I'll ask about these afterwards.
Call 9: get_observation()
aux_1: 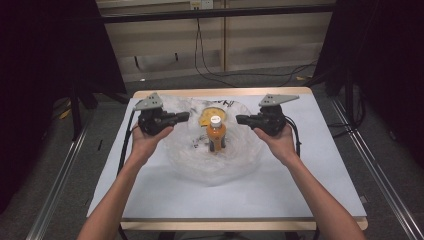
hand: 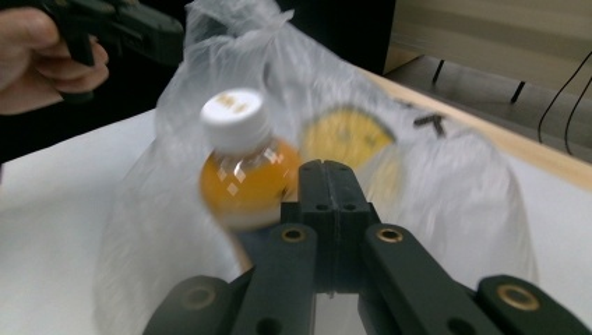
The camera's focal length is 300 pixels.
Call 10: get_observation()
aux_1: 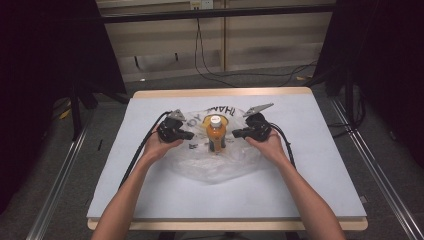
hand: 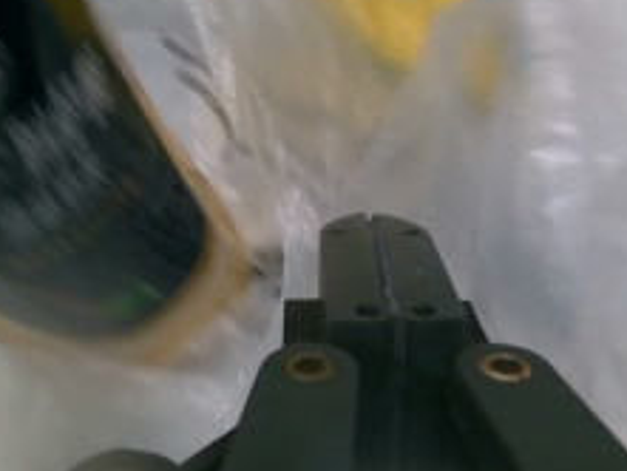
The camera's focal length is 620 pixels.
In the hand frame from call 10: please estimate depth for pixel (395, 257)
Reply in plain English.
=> 99 mm.
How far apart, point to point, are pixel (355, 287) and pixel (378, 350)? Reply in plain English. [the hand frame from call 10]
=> roughly 12 mm
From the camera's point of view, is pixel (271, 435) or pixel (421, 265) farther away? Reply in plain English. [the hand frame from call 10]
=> pixel (421, 265)
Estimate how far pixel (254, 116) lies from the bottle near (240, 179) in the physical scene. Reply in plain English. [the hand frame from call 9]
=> Close to 31 mm.
